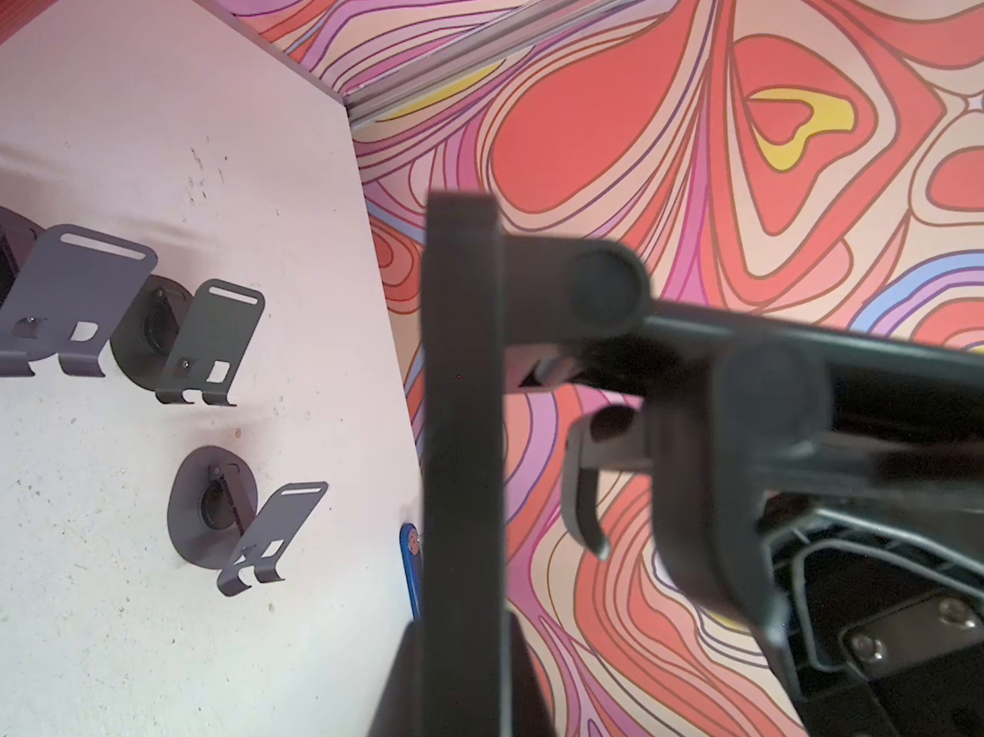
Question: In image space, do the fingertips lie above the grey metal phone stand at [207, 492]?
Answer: Nope.

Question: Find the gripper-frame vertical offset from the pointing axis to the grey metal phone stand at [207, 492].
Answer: Down: 176 millimeters.

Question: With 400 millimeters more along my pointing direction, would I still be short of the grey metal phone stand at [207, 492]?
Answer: Nope.

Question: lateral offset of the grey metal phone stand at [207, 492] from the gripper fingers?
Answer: Left: 172 millimeters.

